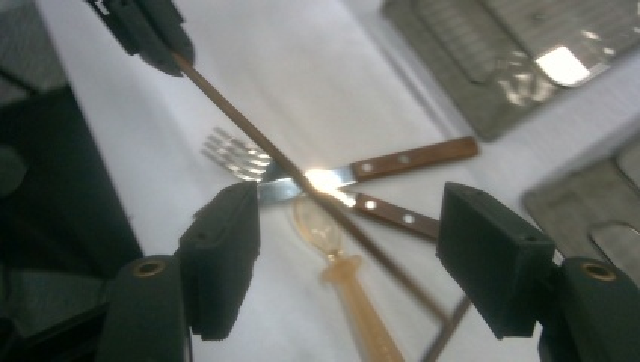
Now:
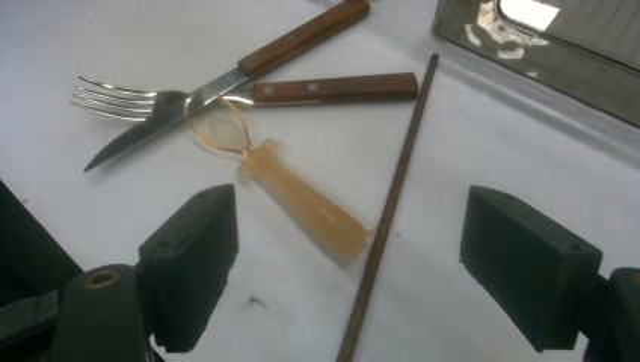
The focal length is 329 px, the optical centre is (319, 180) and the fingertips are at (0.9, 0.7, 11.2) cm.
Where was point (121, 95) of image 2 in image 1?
[240, 151]
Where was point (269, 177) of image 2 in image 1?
[345, 286]
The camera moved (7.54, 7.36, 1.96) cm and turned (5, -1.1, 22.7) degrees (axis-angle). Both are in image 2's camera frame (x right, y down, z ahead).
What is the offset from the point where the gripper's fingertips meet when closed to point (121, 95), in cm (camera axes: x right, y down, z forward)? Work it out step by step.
Match in image 1: (240, 151)
Lens distortion: small
Without the rotation = (240, 151) rotated by (-5, 1.1, -22.7) degrees = (247, 210)
Parallax in x = 247 − 121 = 126 px
Pixels from centre = 247 − 319 = -72 px
Depth = (focal length × move right − pixels from centre × move ahead) / parallax = (329 × 7.54 − (-72) × 1.96) / 126 = (2480.66 − (-141.12)) / 126 = 2621.78 / 126 = 20.8 cm
Right of the camera = (x − centre x) × depth / focal length = (121 − 319) × 20.8 / 329 = -12.5 cm
Down from the camera = (y − centre y) × depth / focal length = (95 − 180) × 20.8 / 329 = -5.4 cm
From the fingertips = (right, down, depth) − fingertips = (-12.5, -5.4, 20.8) − (0.9, 0.7, 11.2) = (-13.4, -6.1, 9.6) cm
Is that point where the fingertips would close? no
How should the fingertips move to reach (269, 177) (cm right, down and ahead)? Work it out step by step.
Match in image 1: (345, 286)
Lens distortion: small
Without the rotation = (345, 286) rotated by (-5, 1.1, -22.7) degrees = (398, 298)
Parallax in x = 398 − 269 = 129 px
Pixels from centre = 398 − 319 = 79 px
Depth = (focal length × move right − pixels from centre × move ahead) / parallax = (329 × 7.54 − 79 × 1.96) / 129 = (2480.66 − 154.84) / 129 = 2325.82 / 129 = 18.0 cm
Right of the camera = (x − centre x) × depth / focal length = (269 − 319) × 18.0 / 329 = -2.7 cm
Down from the camera = (y − centre y) × depth / focal length = (177 − 180) × 18.0 / 329 = -0.2 cm
From the fingertips = (right, down, depth) − fingertips = (-2.7, -0.2, 18.0) − (0.9, 0.7, 11.2) = (-3.6, -0.9, 6.8) cm
Is that point where the fingertips would close? no
